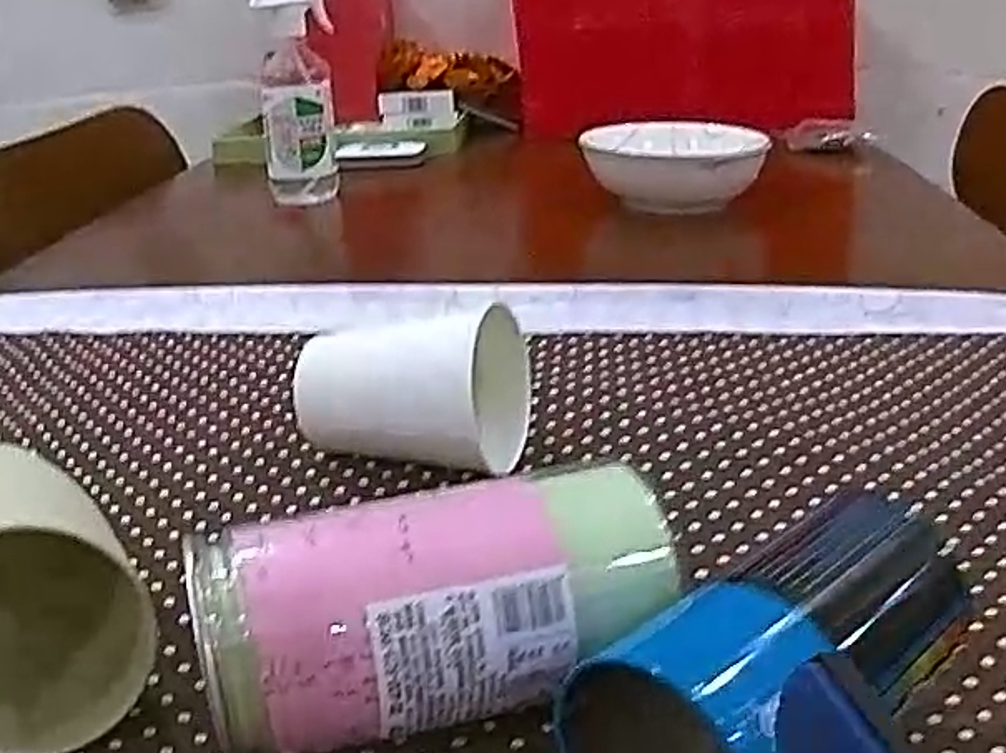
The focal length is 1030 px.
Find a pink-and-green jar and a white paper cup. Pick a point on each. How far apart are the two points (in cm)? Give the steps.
Pink-and-green jar: pixel (434, 600), depth ≈ 26.4 cm
White paper cup: pixel (418, 384), depth ≈ 41.8 cm
Gap in the image plane ≈ 5.6 cm
Depth gap = 41.8 − 26.4 = 15.4 cm
Distance = √(gap in the image plane² + depth gap²) = √(5.6² + 15.4²) = 16.4 cm
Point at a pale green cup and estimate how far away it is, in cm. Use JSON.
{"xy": [19, 612], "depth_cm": 32.3}
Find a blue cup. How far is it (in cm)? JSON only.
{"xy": [745, 689], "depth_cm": 20.9}
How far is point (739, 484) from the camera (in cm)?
40.8
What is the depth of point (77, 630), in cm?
31.6
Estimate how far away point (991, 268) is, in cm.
64.6
